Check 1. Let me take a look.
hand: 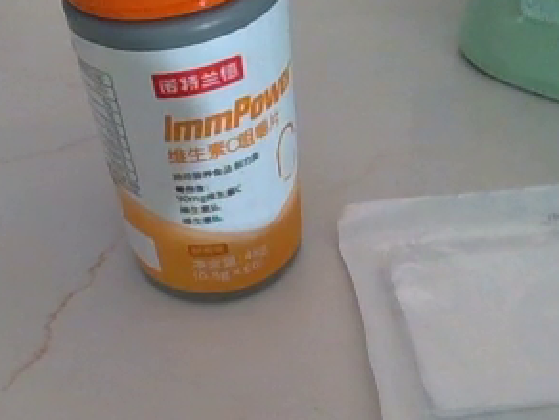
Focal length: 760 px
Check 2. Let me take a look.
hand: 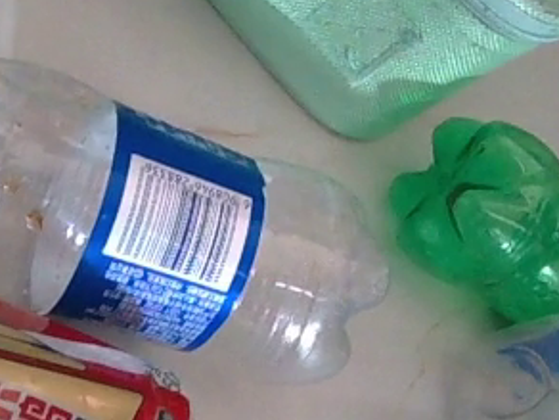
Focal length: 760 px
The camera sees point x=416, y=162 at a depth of 32.8 cm.
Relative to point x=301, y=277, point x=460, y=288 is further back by 12.0 cm.
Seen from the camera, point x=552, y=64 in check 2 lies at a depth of 42.5 cm.
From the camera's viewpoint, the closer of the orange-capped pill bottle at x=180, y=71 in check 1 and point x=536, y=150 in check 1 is the orange-capped pill bottle at x=180, y=71 in check 1.
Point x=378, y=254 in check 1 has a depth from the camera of 22.2 cm.
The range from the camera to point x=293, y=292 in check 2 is 19.4 cm.
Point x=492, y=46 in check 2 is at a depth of 25.6 cm.
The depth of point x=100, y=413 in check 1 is 18.9 cm.
